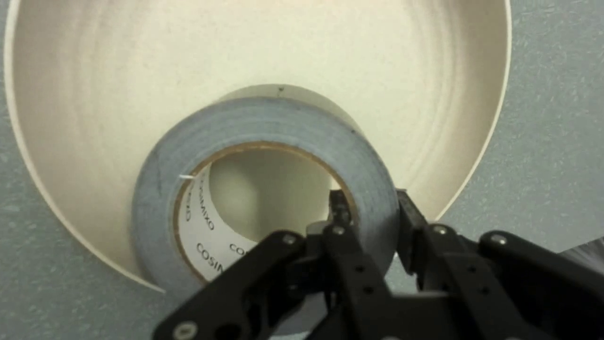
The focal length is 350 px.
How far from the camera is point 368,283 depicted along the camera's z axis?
92 millimetres

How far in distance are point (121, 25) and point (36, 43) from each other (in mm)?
35

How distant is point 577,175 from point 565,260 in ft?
0.89

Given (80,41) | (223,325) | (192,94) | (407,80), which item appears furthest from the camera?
(407,80)

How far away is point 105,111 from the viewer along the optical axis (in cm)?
17.2

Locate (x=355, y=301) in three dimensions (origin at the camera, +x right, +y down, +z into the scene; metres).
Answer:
(0.012, 0.032, 0.084)

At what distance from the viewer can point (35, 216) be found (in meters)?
0.20

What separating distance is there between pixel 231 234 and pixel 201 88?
8.9cm

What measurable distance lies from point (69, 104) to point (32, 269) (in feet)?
0.38

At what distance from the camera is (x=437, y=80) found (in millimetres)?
218

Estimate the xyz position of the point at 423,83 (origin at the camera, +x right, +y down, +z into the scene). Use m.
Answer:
(0.076, -0.055, 0.219)

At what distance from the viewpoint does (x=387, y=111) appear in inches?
8.77

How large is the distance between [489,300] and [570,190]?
315mm

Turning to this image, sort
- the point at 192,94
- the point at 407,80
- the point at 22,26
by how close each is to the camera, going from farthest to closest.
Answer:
the point at 407,80, the point at 192,94, the point at 22,26

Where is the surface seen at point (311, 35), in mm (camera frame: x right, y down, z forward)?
(4, -74, 189)

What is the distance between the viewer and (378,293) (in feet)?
0.29

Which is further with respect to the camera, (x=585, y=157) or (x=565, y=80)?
(x=585, y=157)

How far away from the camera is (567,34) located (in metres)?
0.24

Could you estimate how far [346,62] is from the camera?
20.1 cm

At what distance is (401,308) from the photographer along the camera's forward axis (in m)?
0.09

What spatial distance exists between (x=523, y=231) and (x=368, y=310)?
0.32 meters

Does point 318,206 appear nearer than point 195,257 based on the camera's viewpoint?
No

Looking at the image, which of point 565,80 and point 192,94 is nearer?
point 192,94
